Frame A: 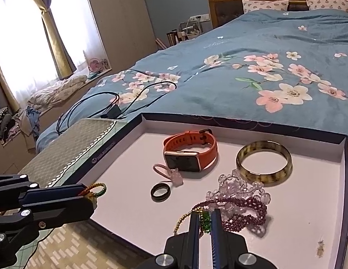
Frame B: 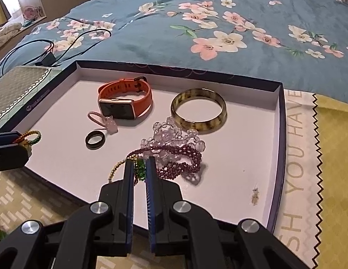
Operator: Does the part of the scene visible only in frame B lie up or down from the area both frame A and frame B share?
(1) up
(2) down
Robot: 2
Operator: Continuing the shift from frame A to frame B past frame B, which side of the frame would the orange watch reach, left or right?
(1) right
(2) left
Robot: 2
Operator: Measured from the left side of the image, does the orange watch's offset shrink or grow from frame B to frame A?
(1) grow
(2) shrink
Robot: 1
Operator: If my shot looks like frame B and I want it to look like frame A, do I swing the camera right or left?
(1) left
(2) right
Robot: 1
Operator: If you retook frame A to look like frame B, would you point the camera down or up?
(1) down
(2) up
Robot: 1
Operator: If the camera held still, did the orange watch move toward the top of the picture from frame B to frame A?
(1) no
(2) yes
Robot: 1
